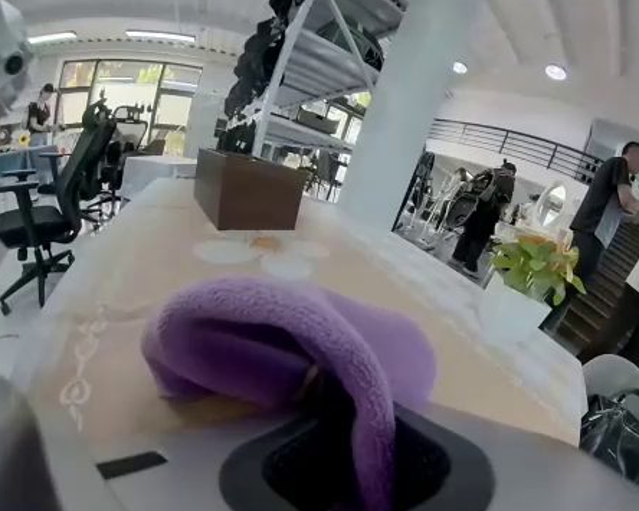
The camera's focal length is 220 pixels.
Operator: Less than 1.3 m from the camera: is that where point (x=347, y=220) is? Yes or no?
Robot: Yes
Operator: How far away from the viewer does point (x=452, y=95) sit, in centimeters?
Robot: 495.7
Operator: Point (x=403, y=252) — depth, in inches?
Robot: 17.0
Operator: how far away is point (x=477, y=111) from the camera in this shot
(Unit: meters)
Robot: 4.509
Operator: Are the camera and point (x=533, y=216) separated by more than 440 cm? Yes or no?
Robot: No
